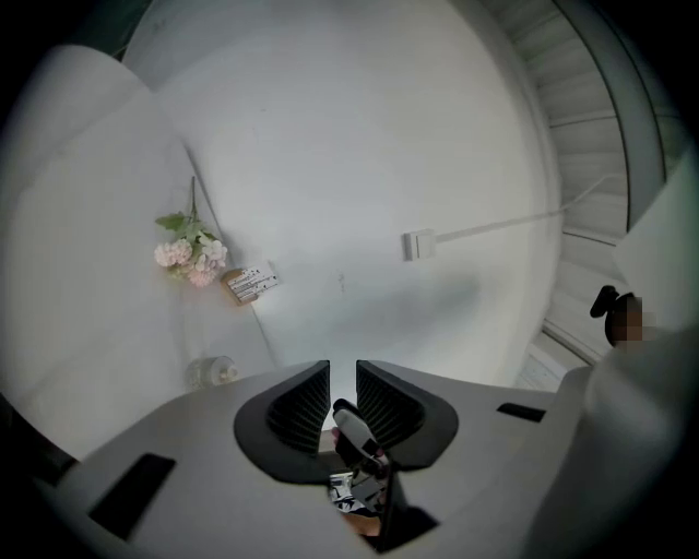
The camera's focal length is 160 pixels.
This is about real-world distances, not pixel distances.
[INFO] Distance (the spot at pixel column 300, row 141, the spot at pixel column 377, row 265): 43.9 cm
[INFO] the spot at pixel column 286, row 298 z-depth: 51.6 cm
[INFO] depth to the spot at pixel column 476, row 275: 58.9 cm
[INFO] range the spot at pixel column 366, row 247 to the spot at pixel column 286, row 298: 30.4 cm
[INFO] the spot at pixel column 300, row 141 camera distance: 37.4 cm
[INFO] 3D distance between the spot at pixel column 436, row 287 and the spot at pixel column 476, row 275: 21.0 cm
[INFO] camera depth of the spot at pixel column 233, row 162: 36.3 cm
